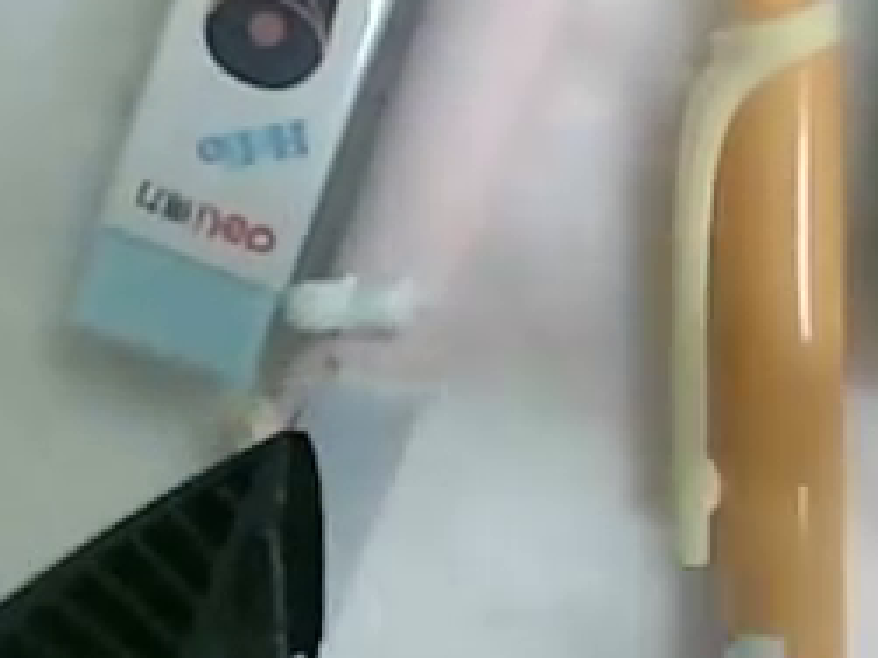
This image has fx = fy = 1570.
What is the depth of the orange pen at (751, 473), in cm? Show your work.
Real size ≈ 1.5 cm
Edges: (669, 474), (847, 472)
Size in the image = √((847 − 669)² + (474 − 472)²) = 178 px
Distance from the camera = focal length × real size ÷ size in the image = 1570 × 1.5 ÷ 178 = 13.2 cm
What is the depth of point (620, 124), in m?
0.136
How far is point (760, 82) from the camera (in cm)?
12.8
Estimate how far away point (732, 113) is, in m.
0.129
